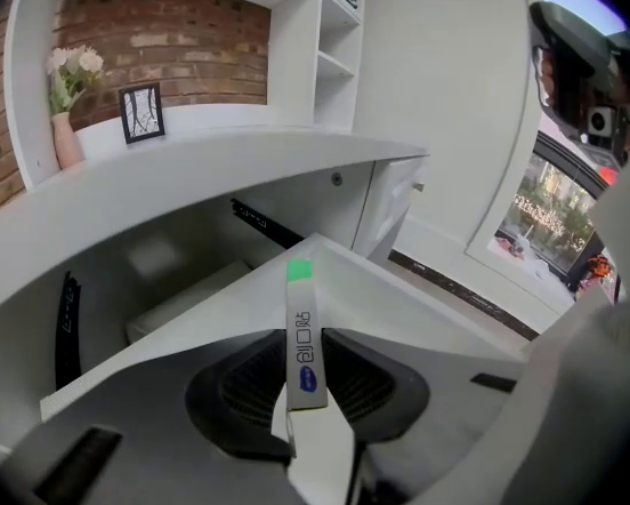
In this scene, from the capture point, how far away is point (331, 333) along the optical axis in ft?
0.317

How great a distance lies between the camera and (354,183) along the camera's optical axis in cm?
18.7

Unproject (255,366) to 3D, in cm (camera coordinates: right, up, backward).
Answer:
(-2.7, -5.3, -7.0)

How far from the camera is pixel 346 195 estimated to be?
0.200 metres

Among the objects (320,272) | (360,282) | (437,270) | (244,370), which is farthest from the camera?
(437,270)

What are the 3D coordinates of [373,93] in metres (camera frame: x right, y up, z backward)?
(0.341, 0.869, -0.711)

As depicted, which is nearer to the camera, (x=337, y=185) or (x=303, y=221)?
(x=337, y=185)

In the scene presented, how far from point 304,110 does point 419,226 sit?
0.898 metres

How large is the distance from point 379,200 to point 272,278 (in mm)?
150

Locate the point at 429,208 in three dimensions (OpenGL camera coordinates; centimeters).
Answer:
(66.5, 24.4, -88.4)

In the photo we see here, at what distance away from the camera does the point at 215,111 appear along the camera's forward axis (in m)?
0.413

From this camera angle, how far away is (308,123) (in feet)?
1.667

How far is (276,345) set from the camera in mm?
90

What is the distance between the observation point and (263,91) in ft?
1.856

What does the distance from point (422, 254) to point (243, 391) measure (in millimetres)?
1221

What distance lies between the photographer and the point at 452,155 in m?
0.677

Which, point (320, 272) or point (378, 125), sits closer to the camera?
point (320, 272)

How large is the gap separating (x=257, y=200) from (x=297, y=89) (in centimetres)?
49.2

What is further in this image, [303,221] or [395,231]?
[395,231]

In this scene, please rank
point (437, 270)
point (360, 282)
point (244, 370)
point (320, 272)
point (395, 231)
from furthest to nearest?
point (437, 270)
point (395, 231)
point (320, 272)
point (360, 282)
point (244, 370)

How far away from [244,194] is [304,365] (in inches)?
12.41

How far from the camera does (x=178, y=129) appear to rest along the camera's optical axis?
1.174 feet

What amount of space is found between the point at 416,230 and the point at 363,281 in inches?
39.40
